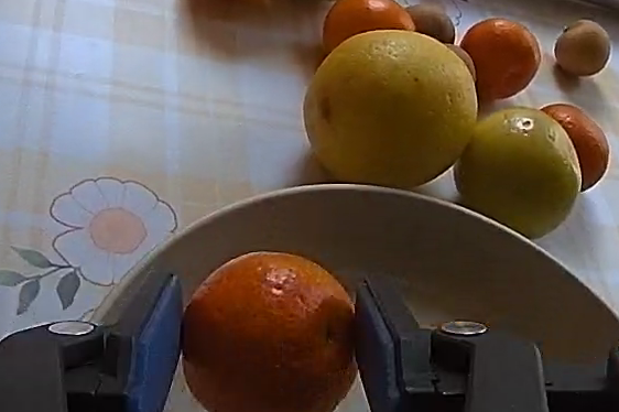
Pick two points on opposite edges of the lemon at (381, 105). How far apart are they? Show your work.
Real span ≈ 5.8 cm
Edge pixels: (305, 96), (475, 117)
Span in pixels = √((475 - 305)² + (117 - 96)²) = 171 px
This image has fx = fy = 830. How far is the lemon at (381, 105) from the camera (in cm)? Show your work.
Depth = focal length × real span / span in pixels = 830 × 5.8 / 171 = 28.2 cm
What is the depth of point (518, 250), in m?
0.26
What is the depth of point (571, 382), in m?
0.10
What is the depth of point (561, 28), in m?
0.42
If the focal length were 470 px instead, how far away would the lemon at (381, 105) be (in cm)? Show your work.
Depth = focal length × real span / span in pixels = 470 × 5.8 / 171 = 15.9 cm
